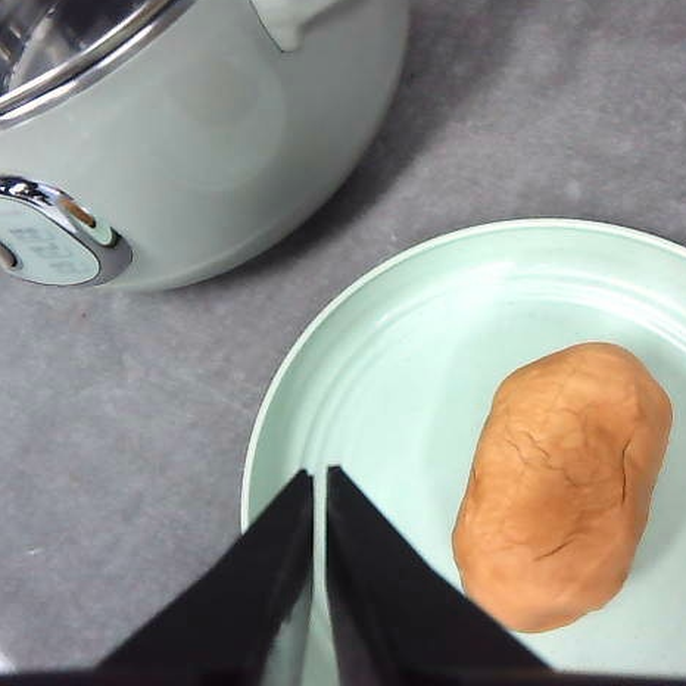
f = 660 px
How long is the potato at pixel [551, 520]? 0.087 meters
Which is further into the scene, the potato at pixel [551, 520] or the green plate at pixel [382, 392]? the green plate
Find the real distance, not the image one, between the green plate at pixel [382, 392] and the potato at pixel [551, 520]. 0.100 meters
